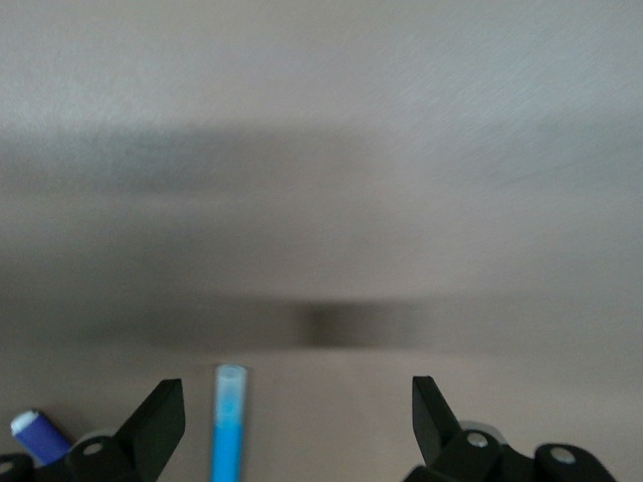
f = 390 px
Input: What's the depth to pixel (x=26, y=145)? A rough figure will do.
Output: 8 inches.
Input: Distance from pixel (x=61, y=250) to pixel (x=314, y=401)? A rough figure will do.
Output: 6 inches.
Input: If you stretched a string from pixel (x=513, y=365) straight to pixel (x=95, y=303), how long would it be? A rough figure will do.
Output: 9 inches.
Input: Can you tell how far pixel (x=61, y=250) is from the camera? A rough figure will do.
Output: 8 inches.
Input: Distance of pixel (x=95, y=303) from the lens? A rough figure will do.
Output: 9 inches.
